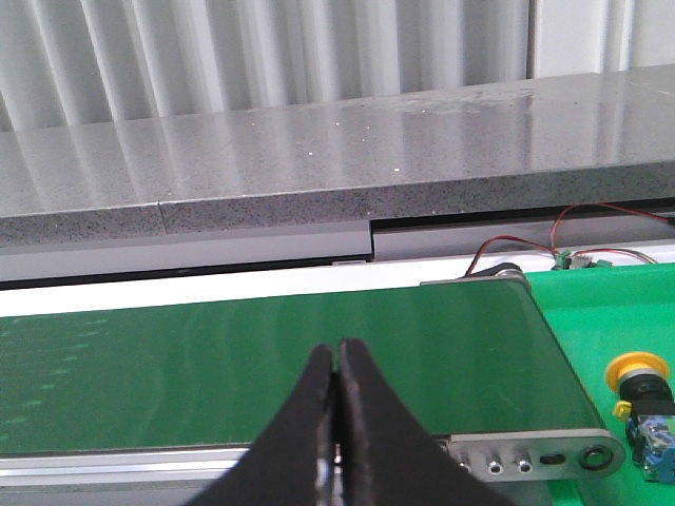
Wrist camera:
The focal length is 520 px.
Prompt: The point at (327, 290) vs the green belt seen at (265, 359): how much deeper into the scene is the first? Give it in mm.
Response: Depth difference is 210 mm.

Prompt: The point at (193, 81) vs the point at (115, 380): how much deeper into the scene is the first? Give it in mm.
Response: Depth difference is 702 mm.

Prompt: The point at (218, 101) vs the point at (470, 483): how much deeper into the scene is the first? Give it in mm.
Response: Depth difference is 964 mm.

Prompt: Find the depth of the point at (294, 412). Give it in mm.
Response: 83 mm.

